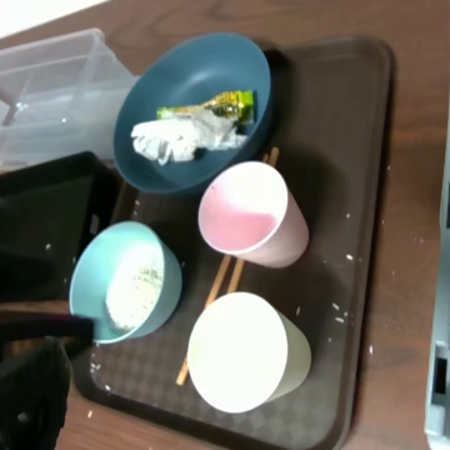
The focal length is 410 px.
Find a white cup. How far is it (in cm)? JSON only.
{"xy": [249, 355], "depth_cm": 27.7}
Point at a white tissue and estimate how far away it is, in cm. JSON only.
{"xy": [169, 138], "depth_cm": 44.8}
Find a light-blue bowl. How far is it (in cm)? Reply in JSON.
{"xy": [128, 235], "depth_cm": 42.0}
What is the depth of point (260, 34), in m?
0.51
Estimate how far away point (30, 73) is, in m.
0.60
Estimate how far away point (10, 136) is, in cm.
50.7
